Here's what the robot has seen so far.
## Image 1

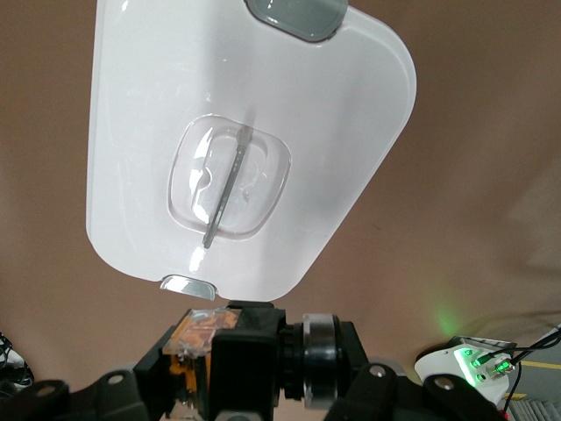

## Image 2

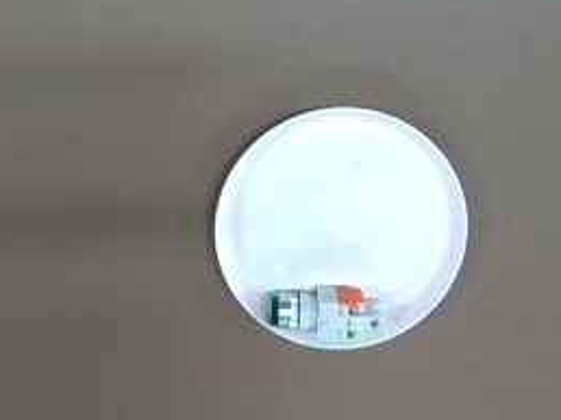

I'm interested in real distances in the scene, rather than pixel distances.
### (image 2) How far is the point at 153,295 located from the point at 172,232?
5.3 cm.

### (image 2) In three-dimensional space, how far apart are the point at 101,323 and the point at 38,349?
5.6 cm.

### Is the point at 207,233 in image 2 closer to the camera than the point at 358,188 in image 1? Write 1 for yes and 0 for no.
0

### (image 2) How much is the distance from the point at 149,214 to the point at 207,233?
4.7 cm.

